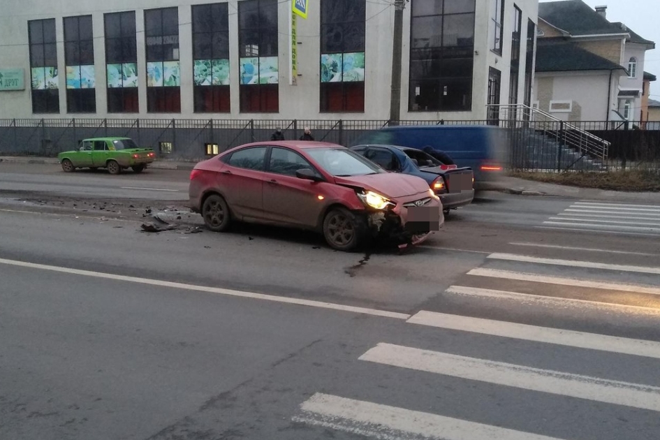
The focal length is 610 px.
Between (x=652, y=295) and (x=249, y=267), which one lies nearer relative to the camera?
(x=652, y=295)

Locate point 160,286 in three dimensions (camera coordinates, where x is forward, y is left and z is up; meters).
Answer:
(7.45, 2.04, -0.79)

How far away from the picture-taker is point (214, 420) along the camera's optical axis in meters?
4.01

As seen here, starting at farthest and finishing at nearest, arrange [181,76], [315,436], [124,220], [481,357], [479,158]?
1. [181,76]
2. [479,158]
3. [124,220]
4. [481,357]
5. [315,436]

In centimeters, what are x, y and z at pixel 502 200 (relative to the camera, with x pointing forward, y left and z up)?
(1783, -504, 58)

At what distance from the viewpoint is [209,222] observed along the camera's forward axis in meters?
11.1

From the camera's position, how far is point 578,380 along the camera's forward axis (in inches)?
179

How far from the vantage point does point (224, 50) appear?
33774 mm

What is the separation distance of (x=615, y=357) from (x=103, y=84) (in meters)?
37.7

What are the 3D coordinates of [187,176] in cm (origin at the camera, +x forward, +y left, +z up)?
(2571, 592, 181)

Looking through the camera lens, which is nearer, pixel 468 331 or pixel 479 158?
pixel 468 331

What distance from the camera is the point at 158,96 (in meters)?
36.1

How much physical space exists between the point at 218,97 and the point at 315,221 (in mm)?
26511

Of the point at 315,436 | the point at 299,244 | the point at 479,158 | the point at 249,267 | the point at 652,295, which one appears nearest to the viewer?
the point at 315,436

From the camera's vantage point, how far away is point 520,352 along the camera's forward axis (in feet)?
16.9

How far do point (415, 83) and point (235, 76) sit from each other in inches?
405

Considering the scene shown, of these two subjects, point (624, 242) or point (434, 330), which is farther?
point (624, 242)

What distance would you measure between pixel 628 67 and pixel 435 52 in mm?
32150

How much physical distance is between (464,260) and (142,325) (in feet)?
15.5

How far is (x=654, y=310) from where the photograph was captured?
6350 mm

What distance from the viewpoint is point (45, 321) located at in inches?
243

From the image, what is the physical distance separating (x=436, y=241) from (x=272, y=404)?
6.61 m

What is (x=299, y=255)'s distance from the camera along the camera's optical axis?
912cm
